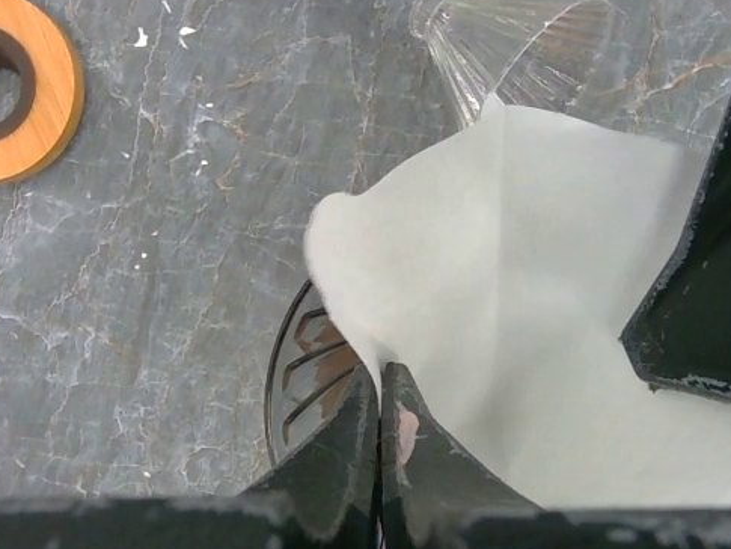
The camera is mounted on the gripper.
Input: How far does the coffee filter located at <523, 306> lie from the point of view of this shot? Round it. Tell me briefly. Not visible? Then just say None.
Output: Roughly 15 centimetres.
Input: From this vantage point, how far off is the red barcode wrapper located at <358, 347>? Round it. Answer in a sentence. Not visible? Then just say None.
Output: None
